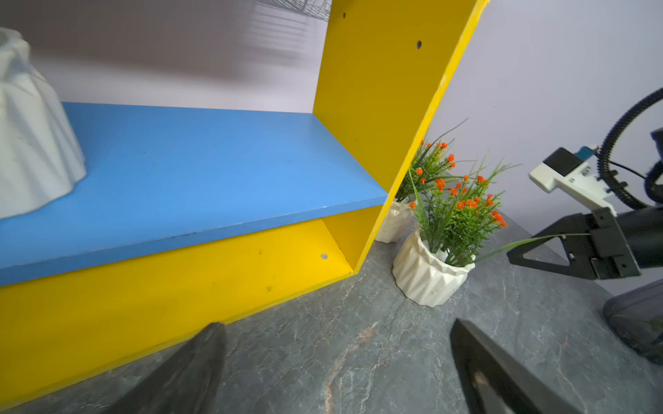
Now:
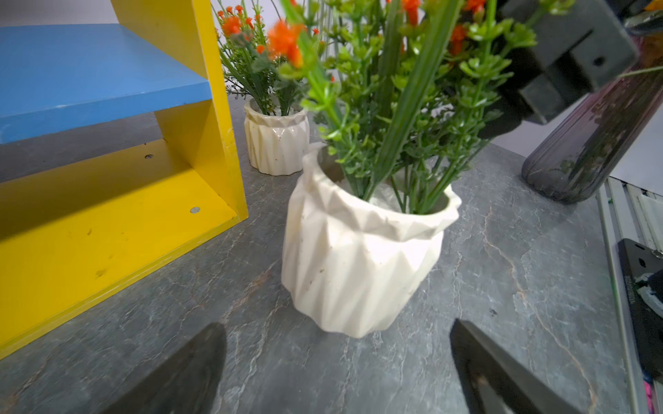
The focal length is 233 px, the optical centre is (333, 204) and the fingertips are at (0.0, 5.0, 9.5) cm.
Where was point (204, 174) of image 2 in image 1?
[333, 229]
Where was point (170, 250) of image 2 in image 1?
[307, 286]
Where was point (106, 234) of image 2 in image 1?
[270, 258]
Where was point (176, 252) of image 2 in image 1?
[310, 288]
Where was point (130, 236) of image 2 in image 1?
[284, 264]
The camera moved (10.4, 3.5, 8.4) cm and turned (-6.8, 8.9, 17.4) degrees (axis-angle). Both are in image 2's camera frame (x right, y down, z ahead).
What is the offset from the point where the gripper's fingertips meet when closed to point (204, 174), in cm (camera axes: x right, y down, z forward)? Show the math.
Same point in image 1: (333, 229)
Lens distortion: small
Without the rotation = (333, 229) rotated by (6.8, -8.9, -17.4) degrees = (301, 206)
Parallax in x = 301 - 204 = 97 px
Pixels from centre = 301 - 333 = -32 px
Depth = (focal length * move right - pixels from centre * move ahead) / parallax = (233 * 10.4 - (-32) * 8.4) / 97 = (2423.2 - (-268.8)) / 97 = 2692 / 97 = 27.8 cm
Right of the camera ~ -15.4 cm
Down from the camera ~ -3.3 cm
From the fingertips = (right, down, depth) - fingertips = (-15.4, -3.3, 27.8) - (0.0, 5.0, 9.5) = (-15.4, -8.3, 18.3) cm
Between the fingers? no
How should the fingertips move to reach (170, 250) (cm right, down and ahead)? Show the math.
Same point in image 1: (307, 286)
Lens distortion: small
Without the rotation = (307, 286) rotated by (6.8, -8.9, -17.4) degrees = (293, 267)
Parallax in x = 293 - 170 = 123 px
Pixels from centre = 293 - 333 = -40 px
Depth = (focal length * move right - pixels from centre * move ahead) / parallax = (233 * 10.4 - (-40) * 8.4) / 123 = (2423.2 - (-336)) / 123 = 2759.2 / 123 = 22.4 cm
Right of the camera ~ -15.7 cm
Down from the camera ~ 4.2 cm
From the fingertips = (right, down, depth) - fingertips = (-15.7, 4.2, 22.4) - (0.0, 5.0, 9.5) = (-15.7, -0.8, 12.9) cm
Between the fingers? no
